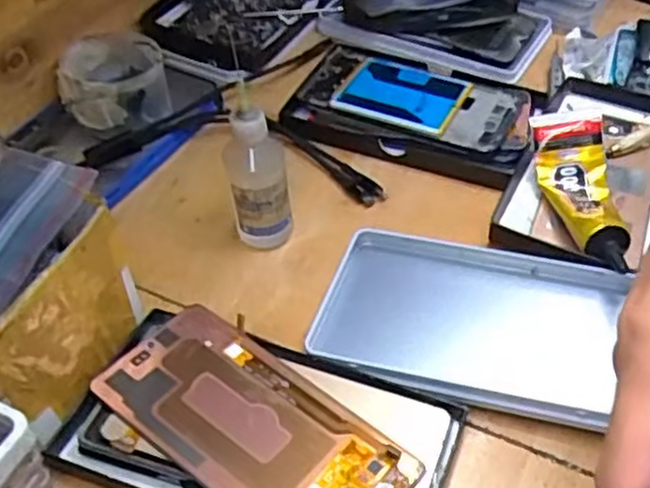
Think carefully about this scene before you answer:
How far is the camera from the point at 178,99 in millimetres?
567

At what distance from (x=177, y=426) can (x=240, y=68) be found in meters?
0.298

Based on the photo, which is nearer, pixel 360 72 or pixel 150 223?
pixel 150 223

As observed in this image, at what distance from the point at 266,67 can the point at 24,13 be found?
0.162 m

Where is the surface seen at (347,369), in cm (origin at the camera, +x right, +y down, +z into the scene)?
(1.2, 6.5, 38.2)

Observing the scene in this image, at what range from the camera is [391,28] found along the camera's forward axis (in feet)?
1.933

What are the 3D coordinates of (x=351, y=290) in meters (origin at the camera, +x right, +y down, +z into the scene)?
(0.016, 0.028, 0.437)

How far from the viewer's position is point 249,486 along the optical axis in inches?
13.28

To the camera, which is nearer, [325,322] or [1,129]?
[325,322]

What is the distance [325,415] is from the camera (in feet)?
1.188

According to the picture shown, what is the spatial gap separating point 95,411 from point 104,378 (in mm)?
18

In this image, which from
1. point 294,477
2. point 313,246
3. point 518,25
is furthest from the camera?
point 518,25

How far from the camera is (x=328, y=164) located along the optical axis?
1.682ft

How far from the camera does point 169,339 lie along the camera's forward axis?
1.292ft

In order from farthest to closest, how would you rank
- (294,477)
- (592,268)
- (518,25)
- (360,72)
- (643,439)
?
(518,25)
(360,72)
(592,268)
(294,477)
(643,439)

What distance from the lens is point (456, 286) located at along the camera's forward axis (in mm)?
434

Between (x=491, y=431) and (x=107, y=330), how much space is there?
0.201 metres

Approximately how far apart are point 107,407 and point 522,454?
0.674 ft

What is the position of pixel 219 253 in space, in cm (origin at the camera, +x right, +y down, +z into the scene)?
(-6.3, 0.7, 46.4)

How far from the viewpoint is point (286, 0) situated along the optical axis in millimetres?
609

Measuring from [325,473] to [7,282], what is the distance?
0.178 meters

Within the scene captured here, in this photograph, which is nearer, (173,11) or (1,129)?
(1,129)

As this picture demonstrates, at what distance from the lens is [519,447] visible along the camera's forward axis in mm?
362
